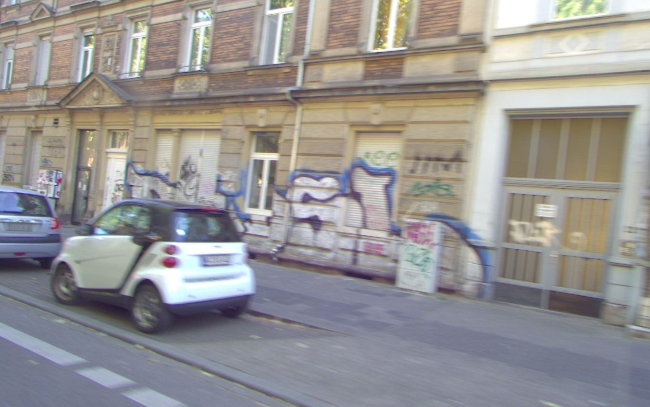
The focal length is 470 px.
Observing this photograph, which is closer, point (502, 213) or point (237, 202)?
point (502, 213)

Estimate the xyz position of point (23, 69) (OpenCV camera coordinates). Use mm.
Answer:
(-12985, -5506, 21330)

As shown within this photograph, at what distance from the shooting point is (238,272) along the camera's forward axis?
6471mm

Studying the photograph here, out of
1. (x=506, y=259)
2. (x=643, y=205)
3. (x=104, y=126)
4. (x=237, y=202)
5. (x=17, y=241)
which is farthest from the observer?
(x=104, y=126)

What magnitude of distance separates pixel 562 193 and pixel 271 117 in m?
7.62

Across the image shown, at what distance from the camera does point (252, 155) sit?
1383 cm

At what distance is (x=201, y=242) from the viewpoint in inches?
233

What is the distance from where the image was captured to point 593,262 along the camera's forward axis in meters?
8.55

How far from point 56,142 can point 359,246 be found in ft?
47.5

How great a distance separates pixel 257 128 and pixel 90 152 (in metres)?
9.26

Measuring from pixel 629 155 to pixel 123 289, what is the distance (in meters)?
8.47

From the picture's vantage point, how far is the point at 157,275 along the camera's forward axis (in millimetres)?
5584

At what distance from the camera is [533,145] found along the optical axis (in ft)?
30.5

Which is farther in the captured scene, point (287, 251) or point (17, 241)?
point (287, 251)

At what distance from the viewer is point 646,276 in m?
7.89

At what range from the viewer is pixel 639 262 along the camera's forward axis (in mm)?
7747

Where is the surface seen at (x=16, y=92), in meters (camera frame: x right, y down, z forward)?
(-13.42, -4.61, 21.50)

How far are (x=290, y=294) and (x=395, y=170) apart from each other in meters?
4.16

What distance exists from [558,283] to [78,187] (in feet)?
56.9

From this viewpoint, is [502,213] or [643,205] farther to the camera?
[502,213]

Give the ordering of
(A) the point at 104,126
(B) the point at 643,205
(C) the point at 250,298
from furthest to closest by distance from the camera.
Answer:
(A) the point at 104,126 > (B) the point at 643,205 > (C) the point at 250,298

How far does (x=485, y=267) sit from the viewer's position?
9.31 metres

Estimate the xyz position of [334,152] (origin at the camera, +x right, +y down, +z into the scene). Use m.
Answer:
(0.23, -1.20, 11.65)
